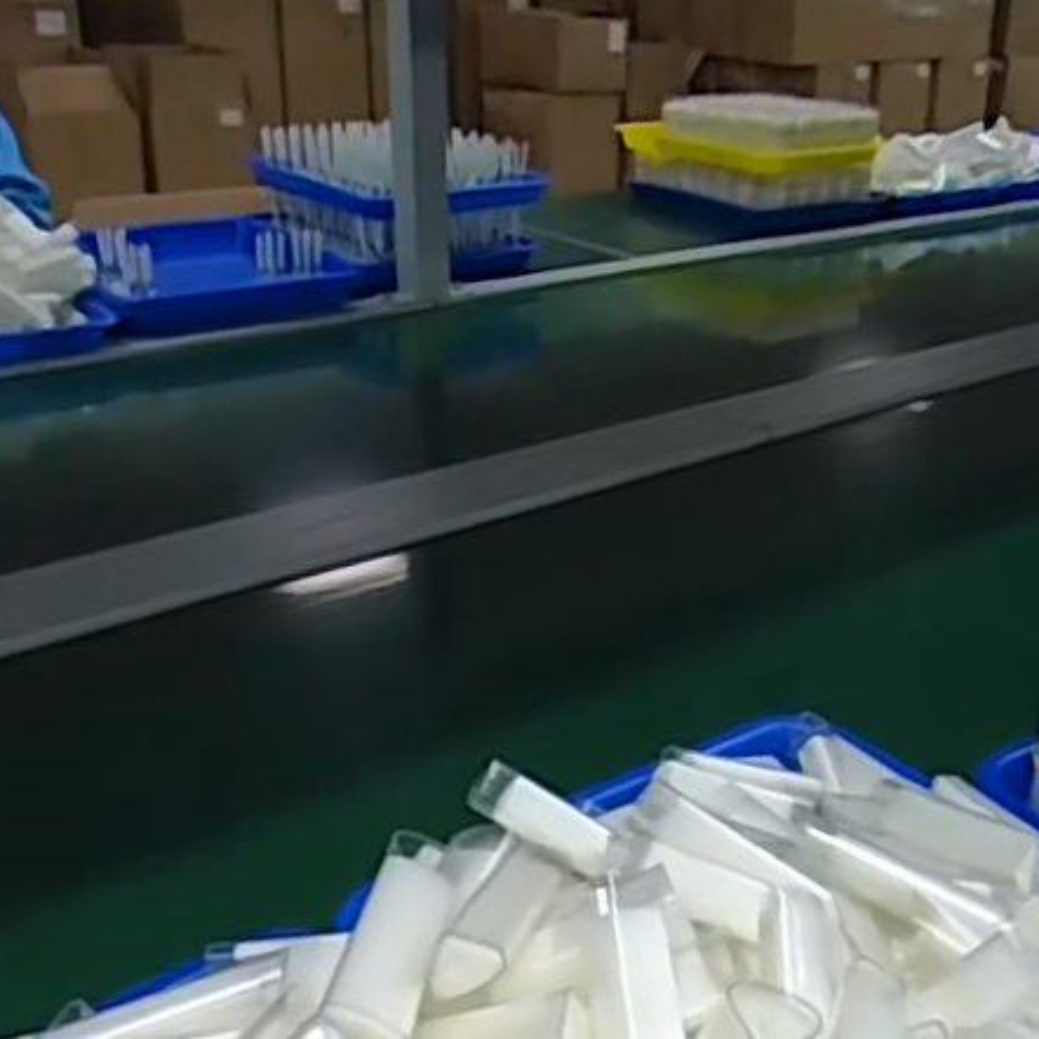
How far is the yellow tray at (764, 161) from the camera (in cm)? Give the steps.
Edges: (621, 142), (871, 161)
True span ≈ 34.8 cm
Span in pixels = sqrt((871 - 621)^2 + (161 - 142)^2) = 251 px
Focal length ≈ 1350 px
Depth = focal length * true span / span in pixels = 1350 * 34.8 / 251 = 187.2 cm
